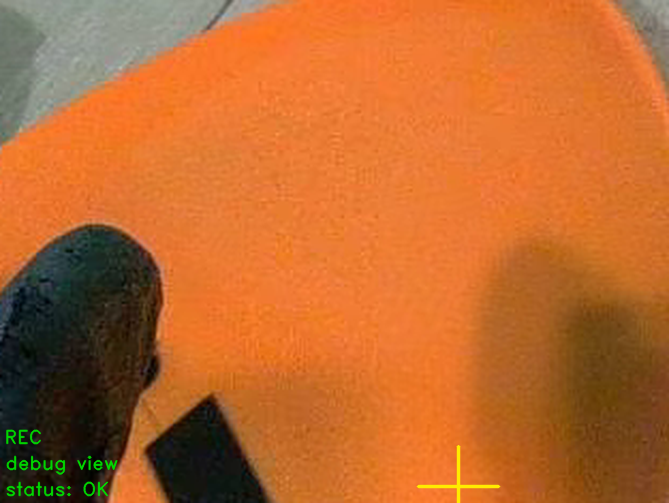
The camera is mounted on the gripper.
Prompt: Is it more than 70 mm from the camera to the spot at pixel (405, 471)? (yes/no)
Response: yes

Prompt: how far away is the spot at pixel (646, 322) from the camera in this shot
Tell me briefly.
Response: The camera is 140 mm from the spot at pixel (646, 322).

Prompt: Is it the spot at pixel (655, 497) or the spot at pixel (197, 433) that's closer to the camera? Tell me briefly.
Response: The spot at pixel (655, 497), I think.

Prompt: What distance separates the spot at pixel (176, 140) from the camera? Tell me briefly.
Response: 246 mm.

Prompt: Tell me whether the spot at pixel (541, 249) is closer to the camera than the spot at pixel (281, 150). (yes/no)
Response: yes

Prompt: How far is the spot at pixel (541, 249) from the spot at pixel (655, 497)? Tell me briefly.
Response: About 53 mm.

